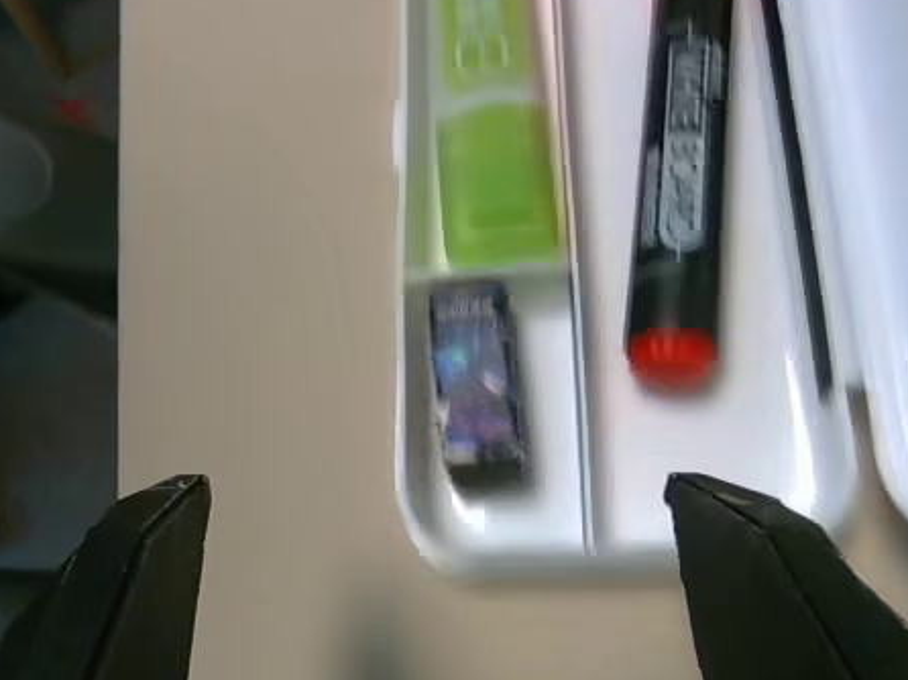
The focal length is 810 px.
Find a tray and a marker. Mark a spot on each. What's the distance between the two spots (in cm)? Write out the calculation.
Tray: at (605, 442), depth ≈ 15.7 cm
Marker: at (674, 314), depth ≈ 14.7 cm
Offset across the image ≈ 2.5 cm
Depth offset = 15.7 − 14.7 = 1.0 cm
Total distance = √(offset across the image² + depth offset²) = √(2.5² + 1.0²) = 2.7 cm
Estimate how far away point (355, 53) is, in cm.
20.6
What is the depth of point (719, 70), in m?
0.161
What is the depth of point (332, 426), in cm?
17.7
